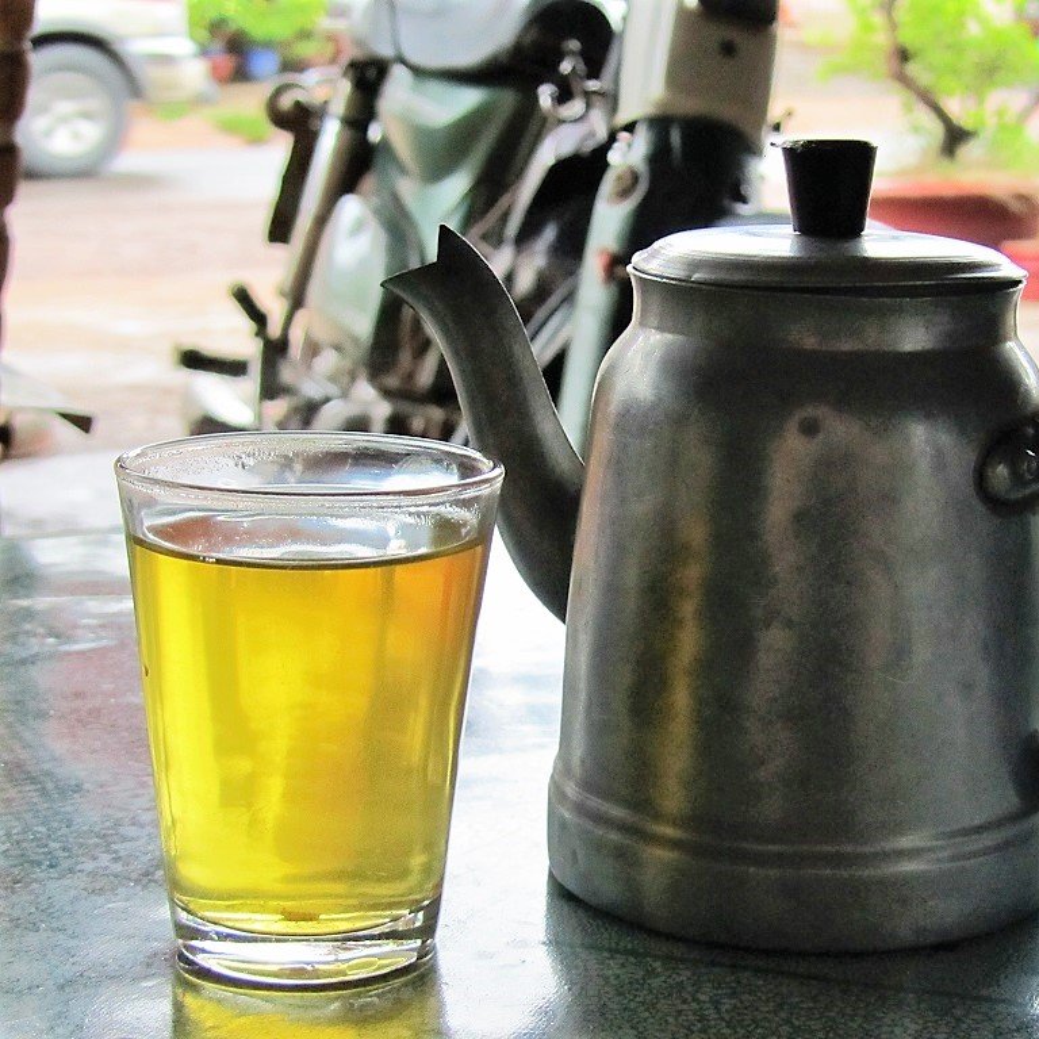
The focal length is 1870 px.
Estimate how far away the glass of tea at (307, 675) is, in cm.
60.4
